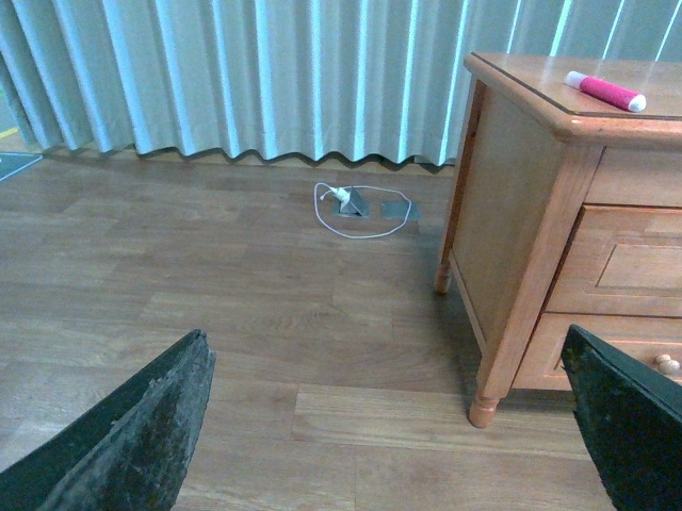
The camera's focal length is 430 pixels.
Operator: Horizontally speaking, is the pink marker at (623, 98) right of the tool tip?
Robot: Yes
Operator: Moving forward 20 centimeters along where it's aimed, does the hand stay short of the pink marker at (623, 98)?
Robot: Yes
